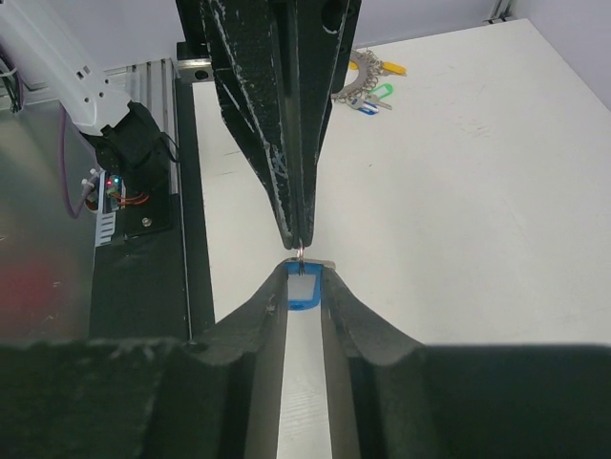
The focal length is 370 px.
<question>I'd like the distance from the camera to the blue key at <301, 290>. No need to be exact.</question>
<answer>6 inches</answer>
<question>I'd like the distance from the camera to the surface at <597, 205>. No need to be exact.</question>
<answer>22 inches</answer>
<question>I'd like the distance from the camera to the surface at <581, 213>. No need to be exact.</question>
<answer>21 inches</answer>
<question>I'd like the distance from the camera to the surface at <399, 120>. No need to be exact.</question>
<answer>25 inches</answer>
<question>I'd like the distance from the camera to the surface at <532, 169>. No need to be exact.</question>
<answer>23 inches</answer>
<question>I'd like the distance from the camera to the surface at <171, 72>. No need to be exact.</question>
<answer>29 inches</answer>
